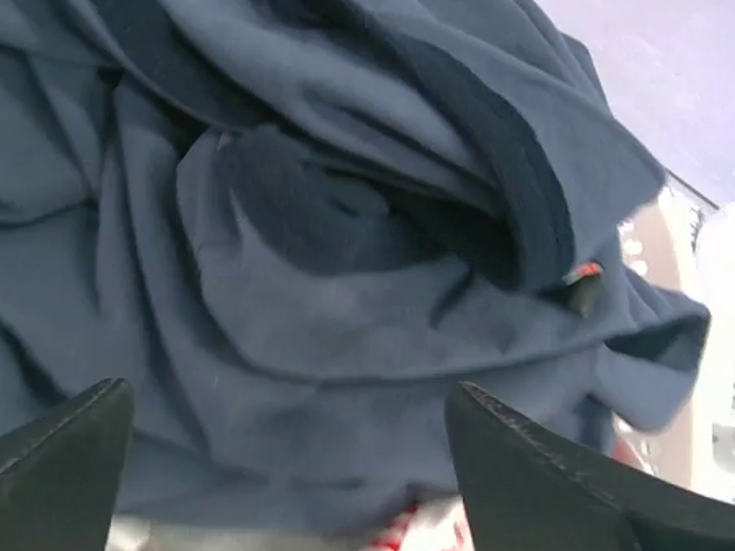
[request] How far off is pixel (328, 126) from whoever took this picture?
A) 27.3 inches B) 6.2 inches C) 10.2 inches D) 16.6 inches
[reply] B
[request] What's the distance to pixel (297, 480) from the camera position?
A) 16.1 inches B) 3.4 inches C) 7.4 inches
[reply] C
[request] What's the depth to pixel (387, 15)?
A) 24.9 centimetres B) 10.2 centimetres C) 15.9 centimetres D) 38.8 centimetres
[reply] C
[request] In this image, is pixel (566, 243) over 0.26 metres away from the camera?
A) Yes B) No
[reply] B
